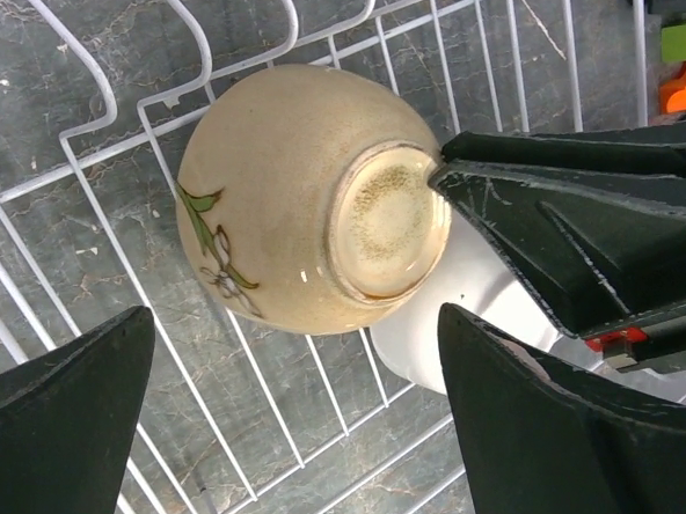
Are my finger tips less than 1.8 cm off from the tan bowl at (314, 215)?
no

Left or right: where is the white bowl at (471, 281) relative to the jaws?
right

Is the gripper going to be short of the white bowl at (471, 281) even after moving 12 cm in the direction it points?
no

